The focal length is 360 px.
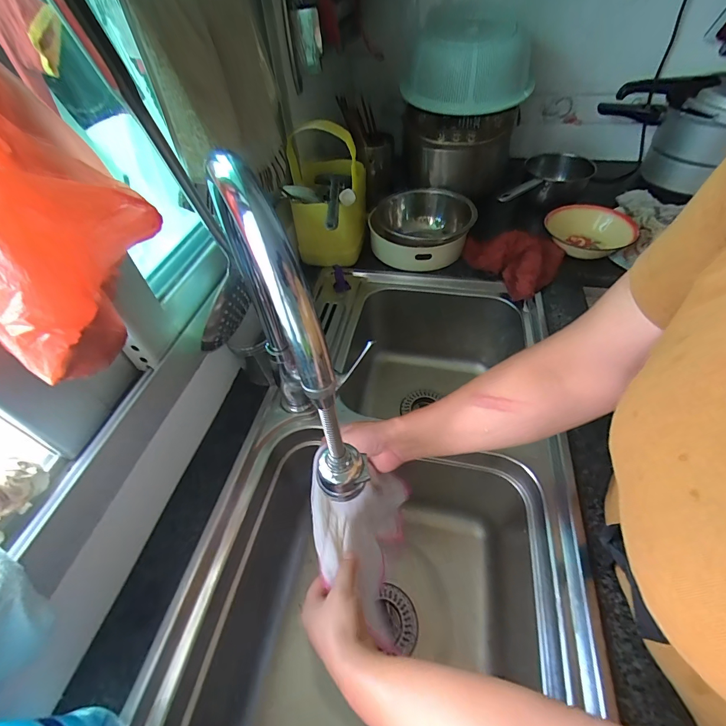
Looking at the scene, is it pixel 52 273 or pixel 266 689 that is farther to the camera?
pixel 266 689

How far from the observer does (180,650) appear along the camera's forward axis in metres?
0.381

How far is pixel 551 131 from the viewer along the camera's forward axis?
992 millimetres

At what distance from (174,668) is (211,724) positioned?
0.161 meters

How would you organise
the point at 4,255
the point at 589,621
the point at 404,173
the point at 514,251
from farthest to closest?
the point at 404,173 → the point at 514,251 → the point at 589,621 → the point at 4,255

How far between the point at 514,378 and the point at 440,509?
0.349 m

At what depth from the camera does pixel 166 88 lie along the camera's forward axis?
342 mm

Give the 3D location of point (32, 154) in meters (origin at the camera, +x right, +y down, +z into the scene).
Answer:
(-0.240, -0.151, 0.262)

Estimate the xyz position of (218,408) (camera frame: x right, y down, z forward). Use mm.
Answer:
(-221, 69, 552)

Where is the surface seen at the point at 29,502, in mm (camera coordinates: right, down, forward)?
(-307, 128, 332)

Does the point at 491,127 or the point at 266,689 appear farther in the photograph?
the point at 491,127

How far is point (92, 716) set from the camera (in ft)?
1.055

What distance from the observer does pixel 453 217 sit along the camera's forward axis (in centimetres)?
76.2

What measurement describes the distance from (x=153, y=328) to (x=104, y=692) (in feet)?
1.181

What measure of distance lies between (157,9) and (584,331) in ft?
1.691

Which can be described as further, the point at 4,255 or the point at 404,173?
the point at 404,173

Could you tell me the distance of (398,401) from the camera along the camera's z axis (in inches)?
32.28

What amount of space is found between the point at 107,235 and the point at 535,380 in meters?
0.377

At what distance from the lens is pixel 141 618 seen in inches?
15.07

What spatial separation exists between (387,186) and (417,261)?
239 millimetres

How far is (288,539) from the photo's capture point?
609 mm

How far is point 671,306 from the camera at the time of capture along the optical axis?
0.769 ft

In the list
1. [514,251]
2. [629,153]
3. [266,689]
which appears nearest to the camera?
[266,689]
